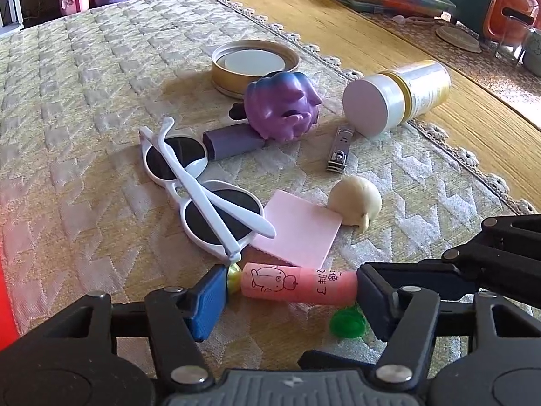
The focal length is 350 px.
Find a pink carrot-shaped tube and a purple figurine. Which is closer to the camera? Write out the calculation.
Pink carrot-shaped tube: at (298, 282), depth ≈ 14.6 cm
Purple figurine: at (284, 104), depth ≈ 21.3 cm
Depths: 14.6 < 21.3
Closer: pink carrot-shaped tube
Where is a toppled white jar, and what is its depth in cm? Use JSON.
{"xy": [394, 97], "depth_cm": 23.8}
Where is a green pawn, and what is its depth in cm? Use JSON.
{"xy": [346, 324], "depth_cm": 14.8}
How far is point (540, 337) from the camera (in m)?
0.059
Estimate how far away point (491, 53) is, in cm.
51.1
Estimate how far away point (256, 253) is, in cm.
17.1
